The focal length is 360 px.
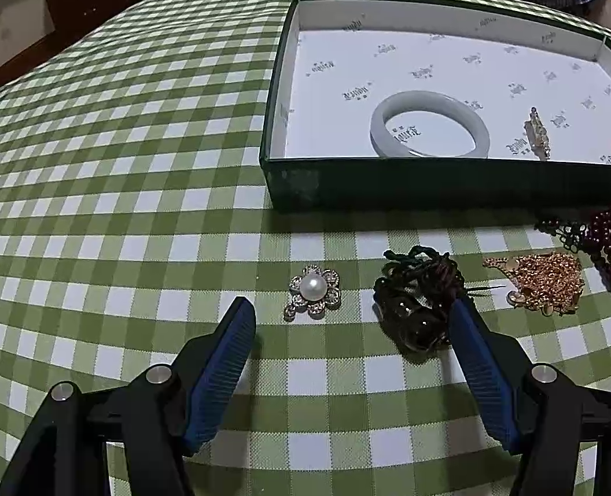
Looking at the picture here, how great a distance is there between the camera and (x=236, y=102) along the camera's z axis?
0.712ft

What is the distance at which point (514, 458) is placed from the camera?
0.100 m

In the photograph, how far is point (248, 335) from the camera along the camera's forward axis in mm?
118

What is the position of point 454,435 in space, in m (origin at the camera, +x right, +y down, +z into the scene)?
(0.052, 0.070, 0.110)

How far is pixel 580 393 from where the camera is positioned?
0.197 ft

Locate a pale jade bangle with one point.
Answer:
[429, 125]

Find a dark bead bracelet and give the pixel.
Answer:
[417,304]

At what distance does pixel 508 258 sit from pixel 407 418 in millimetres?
86

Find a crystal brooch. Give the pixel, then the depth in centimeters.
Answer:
(538, 133), 17.6 centimeters

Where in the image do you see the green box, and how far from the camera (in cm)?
(492, 182), 14.2 cm

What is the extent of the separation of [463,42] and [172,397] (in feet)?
1.065

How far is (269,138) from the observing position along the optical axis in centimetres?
15.0

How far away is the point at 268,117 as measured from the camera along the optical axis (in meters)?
0.152

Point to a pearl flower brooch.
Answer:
[313,292]

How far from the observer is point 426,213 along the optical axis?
6.37 inches

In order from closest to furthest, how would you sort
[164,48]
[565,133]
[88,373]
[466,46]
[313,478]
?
[313,478]
[88,373]
[565,133]
[466,46]
[164,48]

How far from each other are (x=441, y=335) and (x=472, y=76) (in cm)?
20.2

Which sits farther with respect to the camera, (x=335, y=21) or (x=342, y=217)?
(x=335, y=21)

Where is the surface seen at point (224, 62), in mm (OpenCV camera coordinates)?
(-68, -142, 247)

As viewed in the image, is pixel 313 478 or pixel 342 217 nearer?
pixel 313 478

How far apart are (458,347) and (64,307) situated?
0.173 metres

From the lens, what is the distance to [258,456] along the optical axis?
112 millimetres
